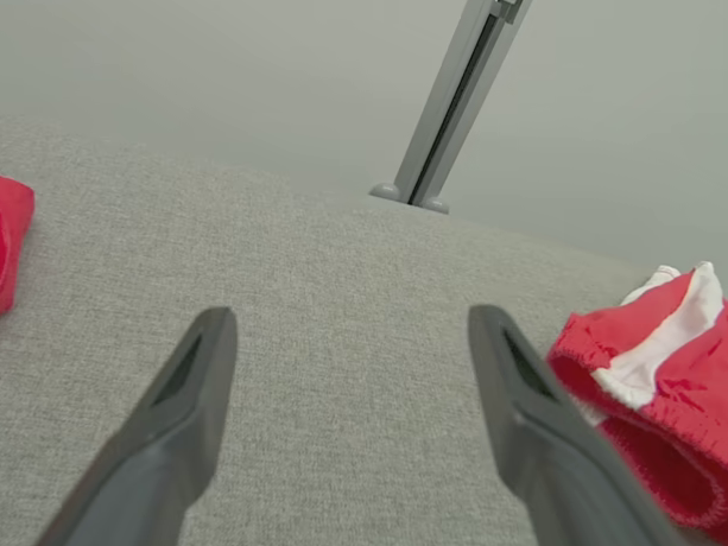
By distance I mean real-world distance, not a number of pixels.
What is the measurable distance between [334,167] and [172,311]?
1.722 feet

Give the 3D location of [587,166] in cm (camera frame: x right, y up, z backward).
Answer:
(29.7, 14.1, -77.2)

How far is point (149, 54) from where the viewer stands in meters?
0.639

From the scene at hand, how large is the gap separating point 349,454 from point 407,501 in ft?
0.086

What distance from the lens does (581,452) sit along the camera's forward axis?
7.3 cm

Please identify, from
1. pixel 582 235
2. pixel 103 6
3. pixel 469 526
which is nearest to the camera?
pixel 469 526

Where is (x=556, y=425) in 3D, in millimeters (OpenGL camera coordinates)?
(26, -20, -77)

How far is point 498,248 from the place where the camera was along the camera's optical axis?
40.5 cm

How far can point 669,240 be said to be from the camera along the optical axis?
2.799 feet

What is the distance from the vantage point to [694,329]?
0.890 feet

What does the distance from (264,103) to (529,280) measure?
0.431 meters

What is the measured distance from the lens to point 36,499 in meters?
0.163

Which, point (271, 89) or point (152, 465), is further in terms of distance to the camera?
point (271, 89)

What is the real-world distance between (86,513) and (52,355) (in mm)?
159

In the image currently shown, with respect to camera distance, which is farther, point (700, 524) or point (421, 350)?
point (421, 350)

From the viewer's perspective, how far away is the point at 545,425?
3.02 inches

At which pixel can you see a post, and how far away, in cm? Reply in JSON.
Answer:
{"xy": [485, 31], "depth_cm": 67.6}

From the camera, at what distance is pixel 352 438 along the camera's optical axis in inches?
8.44
